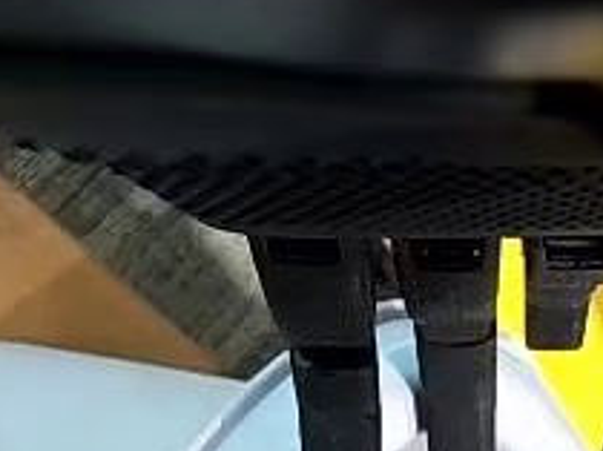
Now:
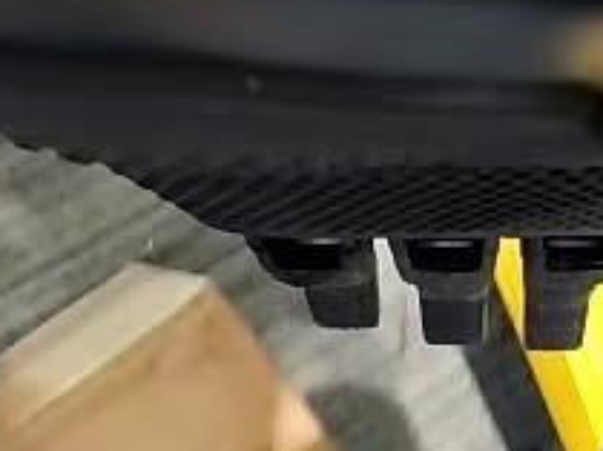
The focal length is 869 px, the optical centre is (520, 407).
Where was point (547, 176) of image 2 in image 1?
on the gripper
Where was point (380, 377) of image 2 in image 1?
hidden
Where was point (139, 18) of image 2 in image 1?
on the gripper
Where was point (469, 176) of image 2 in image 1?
on the gripper
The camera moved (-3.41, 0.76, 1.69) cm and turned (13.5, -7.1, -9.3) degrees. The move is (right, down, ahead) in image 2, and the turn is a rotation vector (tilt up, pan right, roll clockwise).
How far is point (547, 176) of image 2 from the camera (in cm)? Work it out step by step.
In image 1: it moves with the camera, so can't triangulate
Estimated depth ≈ 8.8 cm
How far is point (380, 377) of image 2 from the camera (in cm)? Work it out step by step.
In image 1: hidden, so can't triangulate
Estimated depth ≈ 63.8 cm
